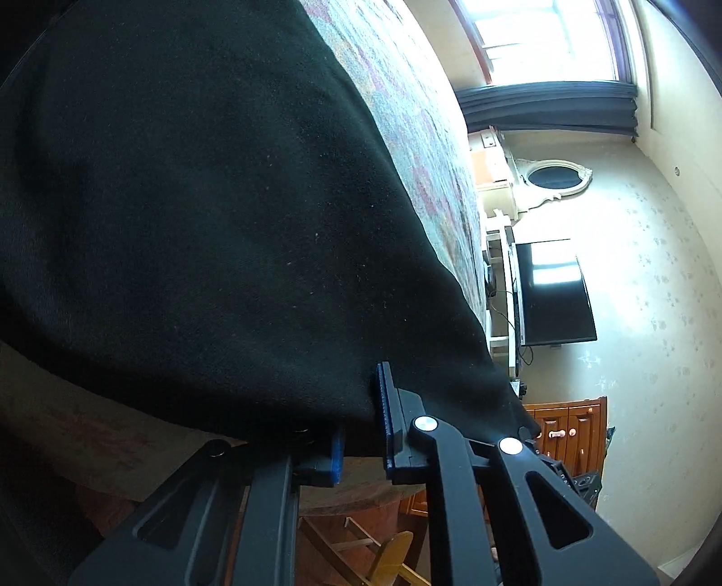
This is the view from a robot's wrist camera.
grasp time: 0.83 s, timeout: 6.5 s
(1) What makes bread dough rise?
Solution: Yeast
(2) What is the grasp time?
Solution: 0.83 s
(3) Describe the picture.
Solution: A gripper reaches toward a large black cloth on a patterned bed, in a sideways view of a bedroom with a window, a mirror and a TV.
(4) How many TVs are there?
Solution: There is one TV.
(5) Please tell me whether the spot seen at 203,226 or the floral bedspread seen at 420,117 is farther from the camera.
Solution: floral bedspread
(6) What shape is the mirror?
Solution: The mirror is oval.
